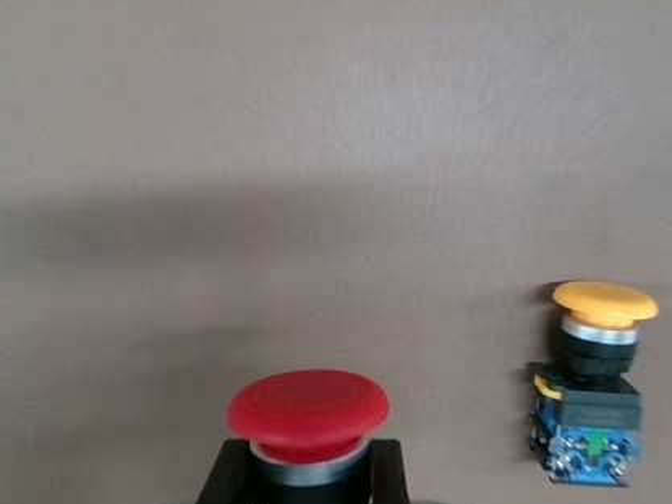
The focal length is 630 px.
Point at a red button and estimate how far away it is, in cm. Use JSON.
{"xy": [306, 417], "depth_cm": 14.1}
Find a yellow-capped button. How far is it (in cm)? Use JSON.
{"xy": [598, 303], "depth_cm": 23.2}
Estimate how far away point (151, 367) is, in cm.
25.4
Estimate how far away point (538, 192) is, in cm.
25.1
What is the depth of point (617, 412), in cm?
23.5
